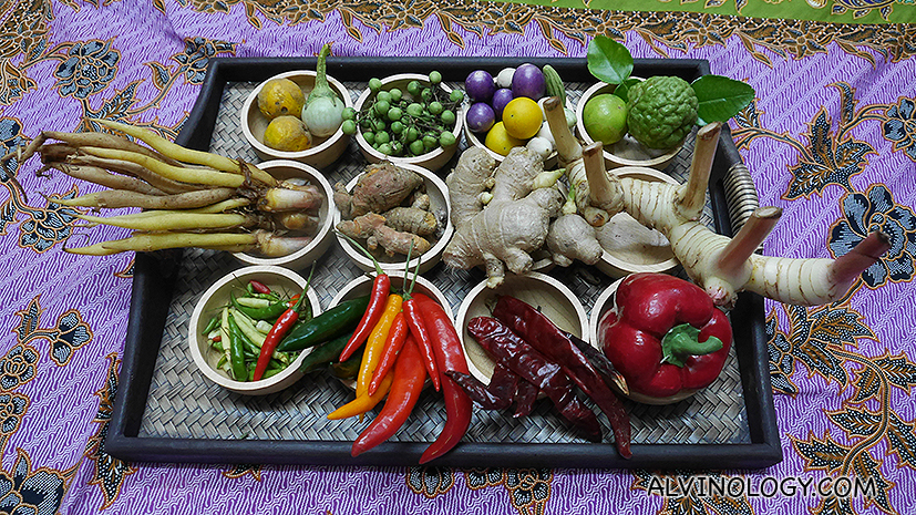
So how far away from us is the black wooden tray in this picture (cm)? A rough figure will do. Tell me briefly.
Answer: Its depth is about 42 cm.
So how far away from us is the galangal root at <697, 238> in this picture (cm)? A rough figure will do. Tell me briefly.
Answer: Its depth is about 43 cm.
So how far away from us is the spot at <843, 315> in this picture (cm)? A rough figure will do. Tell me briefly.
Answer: Its depth is about 49 cm.
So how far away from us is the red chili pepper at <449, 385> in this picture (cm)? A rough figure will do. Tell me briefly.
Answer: Its depth is about 41 cm.
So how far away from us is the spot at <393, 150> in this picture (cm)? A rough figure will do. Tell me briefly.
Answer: Its depth is about 51 cm.
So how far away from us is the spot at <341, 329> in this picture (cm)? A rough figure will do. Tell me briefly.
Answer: Its depth is about 44 cm.
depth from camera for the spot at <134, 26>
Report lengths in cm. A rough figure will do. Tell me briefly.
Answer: Its depth is about 64 cm.
